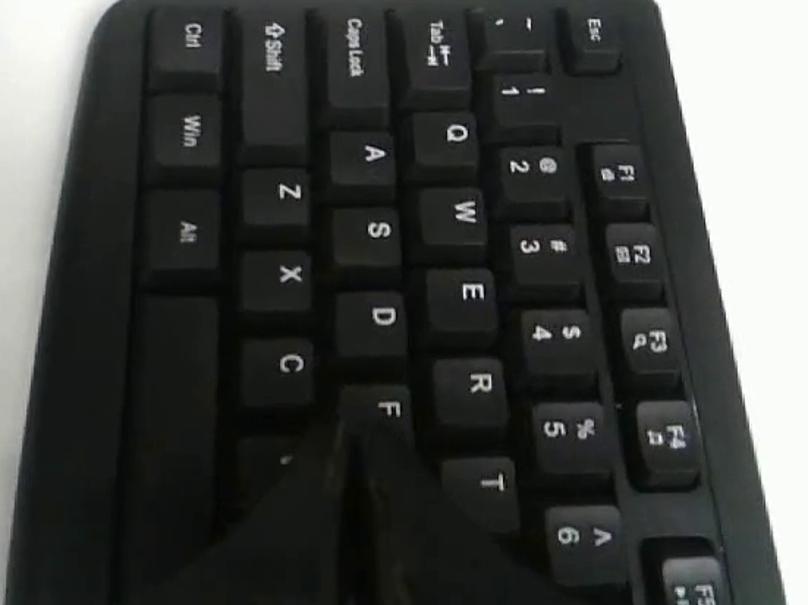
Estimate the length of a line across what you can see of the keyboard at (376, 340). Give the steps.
Physical size ≈ 14.2 cm
Edge pixels: (40, 340), (728, 340)
Apparent size = 728 - 40 = 688 px
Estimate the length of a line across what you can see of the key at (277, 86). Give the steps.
Physical size ≈ 1.5 cm
Edge pixels: (241, 86), (307, 86)
Apparent size = 307 - 241 = 66 px
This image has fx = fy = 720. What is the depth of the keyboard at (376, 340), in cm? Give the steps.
Distance from the camera = focal length · physical size / apparent size = 720 · 14.2 / 688 = 14.9 cm
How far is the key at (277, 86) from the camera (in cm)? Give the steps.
Distance from the camera = focal length · physical size / apparent size = 720 · 1.5 / 66 = 16.4 cm
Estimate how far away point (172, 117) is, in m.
0.160
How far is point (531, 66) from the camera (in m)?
0.170
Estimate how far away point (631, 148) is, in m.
0.162
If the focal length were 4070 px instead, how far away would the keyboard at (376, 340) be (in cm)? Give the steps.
Distance from the camera = focal length · physical size / apparent size = 4070 · 14.2 / 688 = 84.0 cm
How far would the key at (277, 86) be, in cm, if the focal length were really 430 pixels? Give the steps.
Distance from the camera = focal length · physical size / apparent size = 430 · 1.5 / 66 = 9.8 cm
